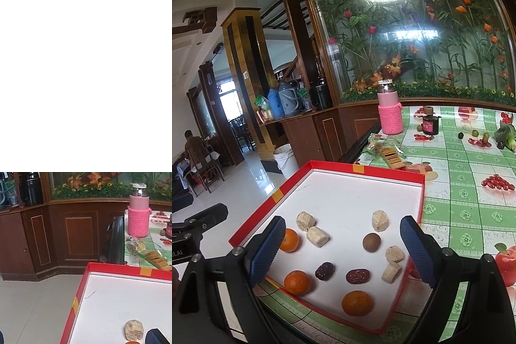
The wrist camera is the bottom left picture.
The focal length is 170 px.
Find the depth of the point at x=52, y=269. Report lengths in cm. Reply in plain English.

The point at x=52, y=269 sits 165.7 centimeters from the camera.

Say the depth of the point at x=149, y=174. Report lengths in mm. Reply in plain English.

In this image, the depth of the point at x=149, y=174 is roughly 1251 millimeters.

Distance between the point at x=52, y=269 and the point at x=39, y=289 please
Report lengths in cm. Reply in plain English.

The actual distance between the point at x=52, y=269 and the point at x=39, y=289 is close to 25.4 centimeters.

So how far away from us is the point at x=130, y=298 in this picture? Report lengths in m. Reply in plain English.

Looking through the camera, the point at x=130, y=298 is about 0.303 meters away.

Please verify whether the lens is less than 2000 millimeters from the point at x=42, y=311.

Yes.

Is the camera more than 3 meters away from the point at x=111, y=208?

No.

